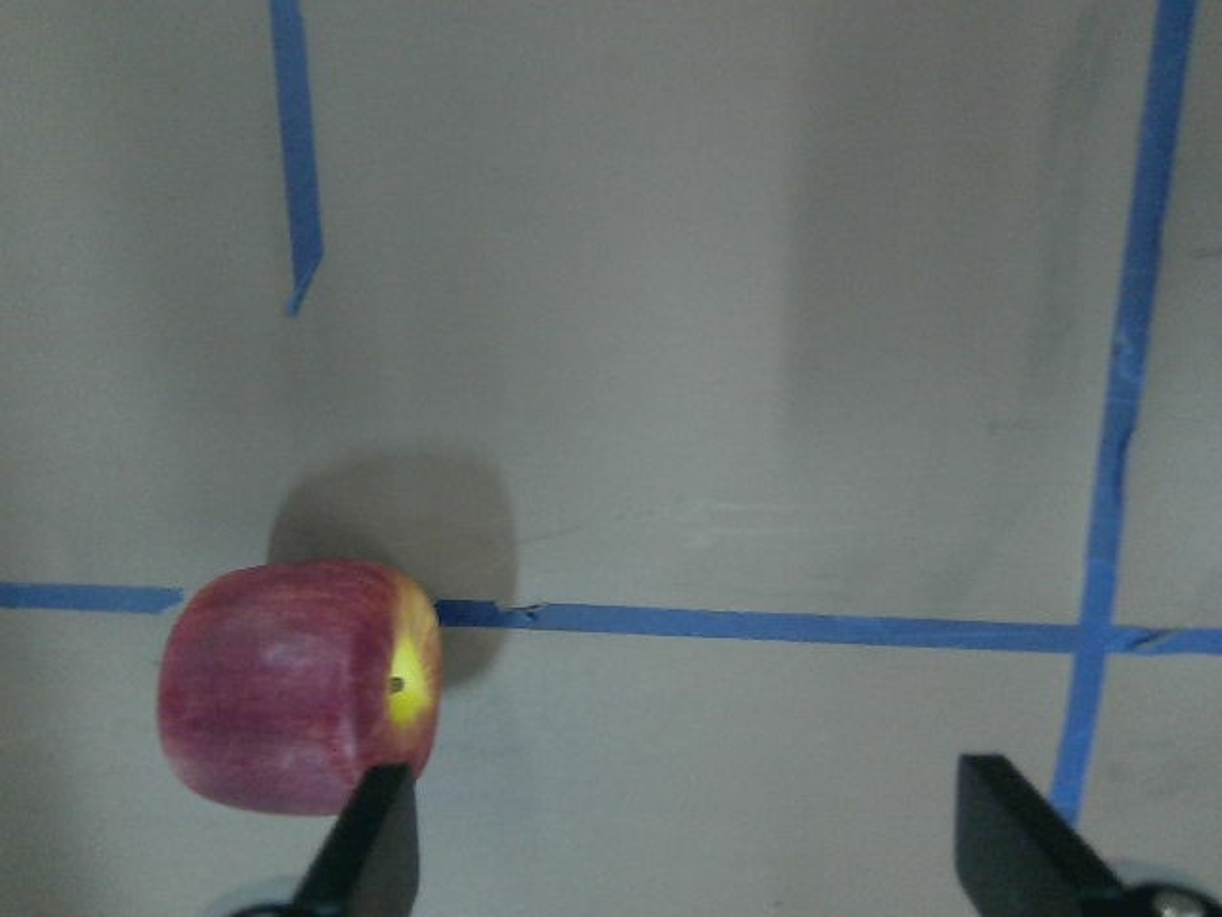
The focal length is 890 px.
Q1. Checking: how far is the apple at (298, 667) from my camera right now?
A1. Its depth is about 23.9 cm.

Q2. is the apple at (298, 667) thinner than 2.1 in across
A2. No

